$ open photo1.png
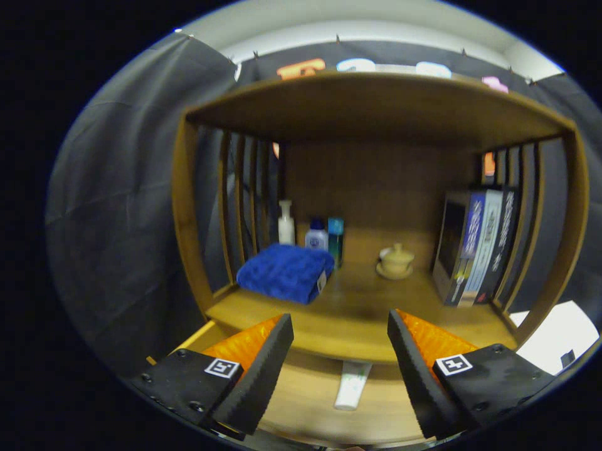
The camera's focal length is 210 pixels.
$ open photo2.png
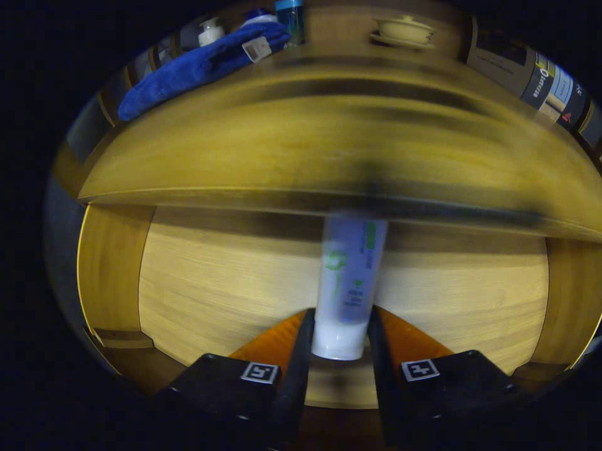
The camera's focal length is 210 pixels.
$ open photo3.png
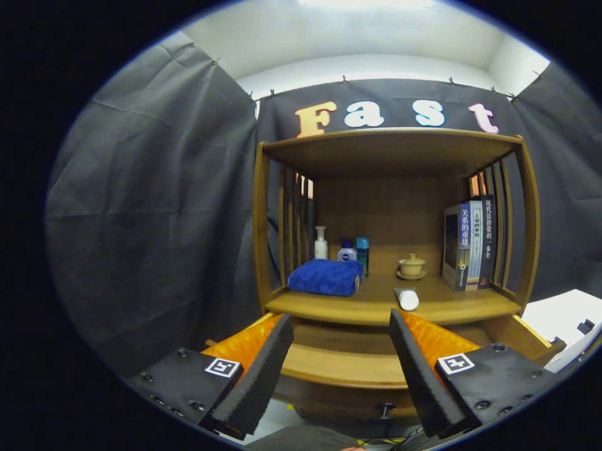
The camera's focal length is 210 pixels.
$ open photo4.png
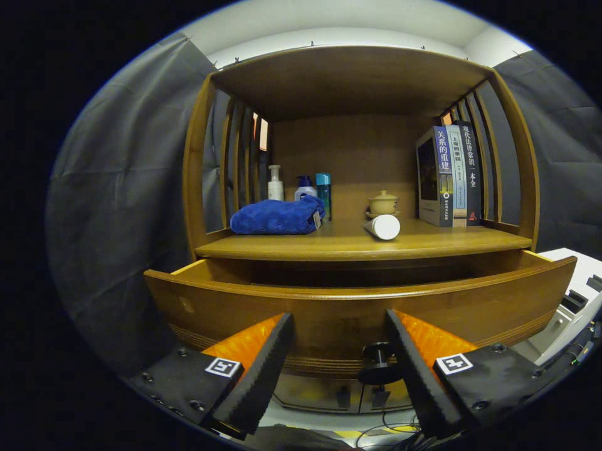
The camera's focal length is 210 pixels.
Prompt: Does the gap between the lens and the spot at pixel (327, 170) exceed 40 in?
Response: no

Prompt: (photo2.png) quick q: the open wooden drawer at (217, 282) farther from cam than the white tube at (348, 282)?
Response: yes

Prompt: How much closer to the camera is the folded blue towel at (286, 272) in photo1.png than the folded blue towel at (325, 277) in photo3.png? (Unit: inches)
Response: 4.1 in

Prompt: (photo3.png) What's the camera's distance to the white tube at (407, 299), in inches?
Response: approx. 13.4 in

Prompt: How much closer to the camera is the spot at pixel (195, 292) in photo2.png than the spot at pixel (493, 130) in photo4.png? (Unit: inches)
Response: 3.6 in

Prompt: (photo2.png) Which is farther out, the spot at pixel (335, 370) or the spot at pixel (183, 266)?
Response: the spot at pixel (183, 266)

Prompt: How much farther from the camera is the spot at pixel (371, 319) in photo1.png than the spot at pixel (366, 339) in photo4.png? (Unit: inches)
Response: 6.5 in

